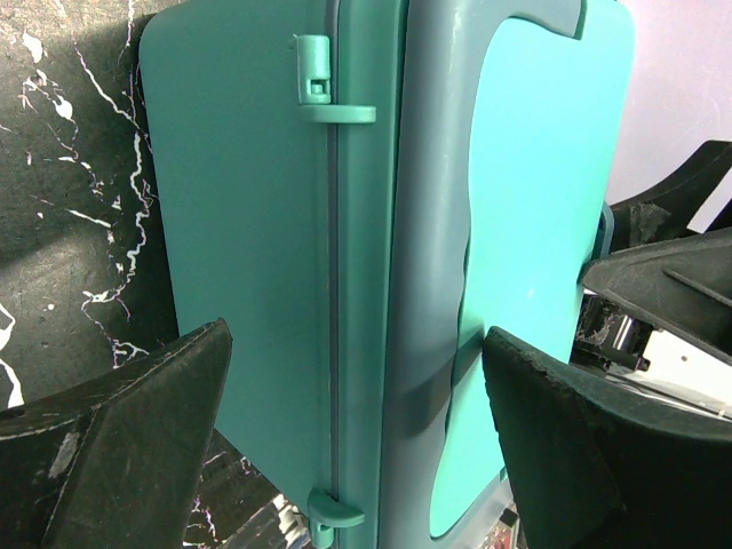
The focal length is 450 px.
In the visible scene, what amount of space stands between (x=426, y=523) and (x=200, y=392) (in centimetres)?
8.7

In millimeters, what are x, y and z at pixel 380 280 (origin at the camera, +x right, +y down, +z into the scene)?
(6, 1, 112)

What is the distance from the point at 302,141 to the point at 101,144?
119mm

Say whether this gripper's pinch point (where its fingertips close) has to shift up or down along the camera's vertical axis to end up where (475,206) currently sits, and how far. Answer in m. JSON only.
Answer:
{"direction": "up", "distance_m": 0.037}

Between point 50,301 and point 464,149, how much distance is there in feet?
0.594

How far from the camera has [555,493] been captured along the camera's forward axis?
92mm

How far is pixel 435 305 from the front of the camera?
0.115 metres

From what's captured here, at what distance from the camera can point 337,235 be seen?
4.51 inches

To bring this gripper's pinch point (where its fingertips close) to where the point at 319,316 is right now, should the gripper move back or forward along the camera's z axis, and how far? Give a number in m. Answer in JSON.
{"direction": "back", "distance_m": 0.021}

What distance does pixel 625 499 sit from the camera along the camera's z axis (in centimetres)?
6.8

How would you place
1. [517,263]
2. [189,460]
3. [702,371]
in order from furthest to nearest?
[702,371], [517,263], [189,460]

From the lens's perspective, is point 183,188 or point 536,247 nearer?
point 536,247

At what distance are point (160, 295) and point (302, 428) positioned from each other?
0.385 feet

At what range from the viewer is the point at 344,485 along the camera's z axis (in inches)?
5.55

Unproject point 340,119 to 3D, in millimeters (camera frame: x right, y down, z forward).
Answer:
(-4, -36, 102)

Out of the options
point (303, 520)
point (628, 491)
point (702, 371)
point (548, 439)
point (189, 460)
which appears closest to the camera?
point (628, 491)

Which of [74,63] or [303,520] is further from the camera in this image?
[303,520]

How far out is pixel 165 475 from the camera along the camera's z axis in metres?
0.101

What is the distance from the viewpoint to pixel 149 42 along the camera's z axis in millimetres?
174

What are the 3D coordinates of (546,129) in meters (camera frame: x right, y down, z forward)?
(0.058, -0.045, 0.136)

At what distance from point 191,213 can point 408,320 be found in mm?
107

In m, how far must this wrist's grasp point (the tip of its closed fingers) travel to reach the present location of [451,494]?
0.068

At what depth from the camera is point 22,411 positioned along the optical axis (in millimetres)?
78

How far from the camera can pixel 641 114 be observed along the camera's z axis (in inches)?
25.15

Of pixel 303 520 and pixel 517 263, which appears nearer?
pixel 517 263

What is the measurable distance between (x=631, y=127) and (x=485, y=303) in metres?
0.673

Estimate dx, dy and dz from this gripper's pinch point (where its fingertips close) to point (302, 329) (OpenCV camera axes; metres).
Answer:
(-0.015, -0.003, -0.013)
